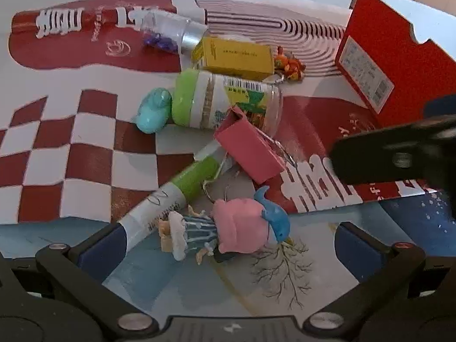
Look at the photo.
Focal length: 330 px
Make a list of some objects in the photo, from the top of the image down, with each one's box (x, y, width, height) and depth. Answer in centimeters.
1. clear plastic bottle: [140, 9, 68, 45]; 31.8 cm
2. yellow box: [192, 37, 82, 44]; 28.9 cm
3. orange toy figurine: [274, 46, 32, 35]; 33.9 cm
4. clear plastic bottle: [172, 69, 111, 68]; 23.5 cm
5. pink binder clip: [214, 106, 83, 78]; 22.2 cm
6. green white tube: [118, 140, 115, 112]; 17.9 cm
7. pink toy figurine: [158, 186, 132, 78]; 17.7 cm

